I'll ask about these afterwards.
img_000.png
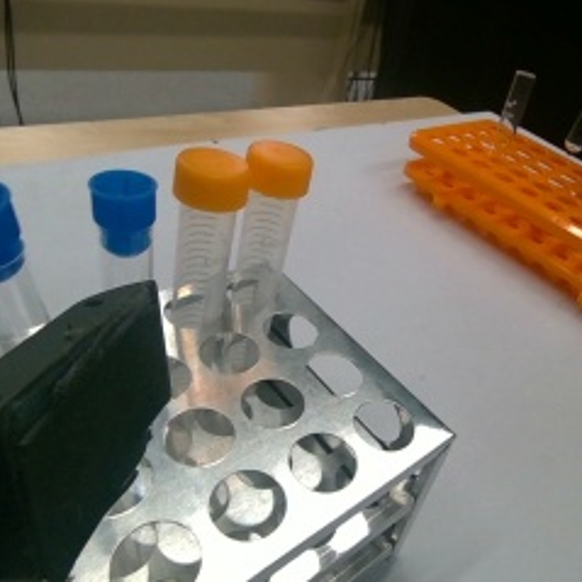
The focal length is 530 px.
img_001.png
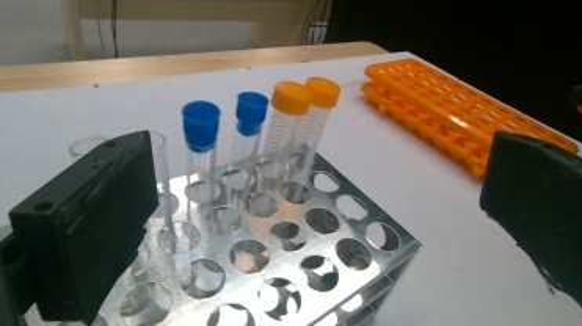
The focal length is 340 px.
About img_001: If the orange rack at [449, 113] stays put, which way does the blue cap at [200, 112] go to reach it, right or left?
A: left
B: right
B
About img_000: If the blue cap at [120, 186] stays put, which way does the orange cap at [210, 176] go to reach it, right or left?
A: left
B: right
A
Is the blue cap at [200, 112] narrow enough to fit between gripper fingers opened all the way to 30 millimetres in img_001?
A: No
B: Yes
B
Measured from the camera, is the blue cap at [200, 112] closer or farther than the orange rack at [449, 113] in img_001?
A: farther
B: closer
B
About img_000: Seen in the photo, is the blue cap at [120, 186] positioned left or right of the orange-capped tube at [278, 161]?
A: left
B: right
A
